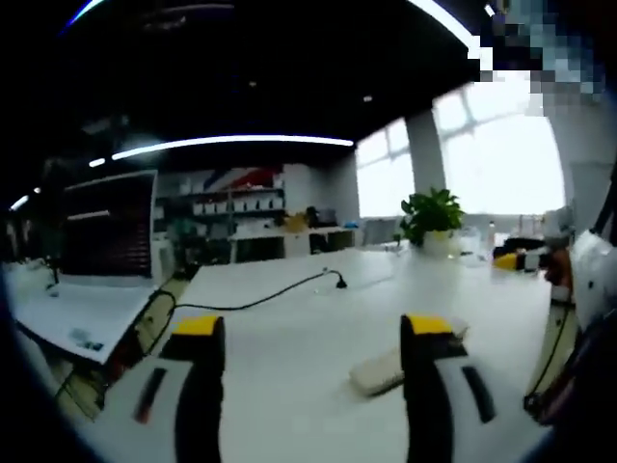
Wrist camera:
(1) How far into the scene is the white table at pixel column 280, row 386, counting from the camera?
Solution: about 21.6 centimetres
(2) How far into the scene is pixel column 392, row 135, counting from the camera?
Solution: about 324.3 centimetres
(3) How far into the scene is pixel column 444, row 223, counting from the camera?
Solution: about 89.0 centimetres
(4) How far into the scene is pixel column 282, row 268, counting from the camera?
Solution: about 90.1 centimetres
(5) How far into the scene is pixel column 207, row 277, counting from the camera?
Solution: about 77.5 centimetres
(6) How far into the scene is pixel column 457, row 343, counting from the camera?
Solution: about 6.7 centimetres
